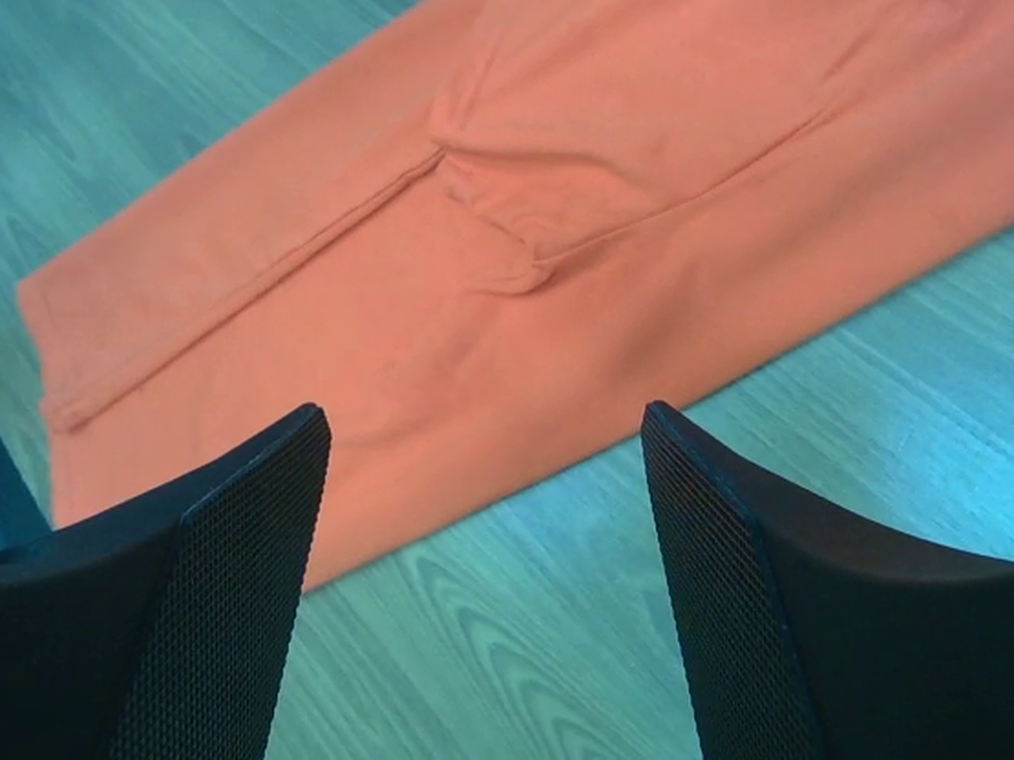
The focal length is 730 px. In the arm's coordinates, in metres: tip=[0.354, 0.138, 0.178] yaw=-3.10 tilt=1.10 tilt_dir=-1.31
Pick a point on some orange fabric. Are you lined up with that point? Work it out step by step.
Orange fabric: pixel (709, 112)
Going straight down, the gripper lands at: (654, 437)
Gap right in the image: about 0.031 m
Gap up in the image: about 0.128 m
Image right, in the arm's axes = (cos(yaw), sin(yaw)) = (cos(-3.10), sin(-3.10)) = (-0.999, -0.042)
Image up, in the arm's axes = (-sin(yaw), cos(yaw)) = (0.042, -0.999)
Move = gap right * image right + gap up * image up = 0.031 * (-0.999, -0.042) + 0.128 * (0.042, -0.999) = (-0.026, -0.129) m
New position = tip + move = (0.354, 0.138) + (-0.026, -0.129) = (0.328, 0.009) m
Length of the move = sqrt((-0.026)^2 + (-0.129)^2) = 0.132 m
Lined up (within 0.02 m)? 0.132 >= 0.02, so no
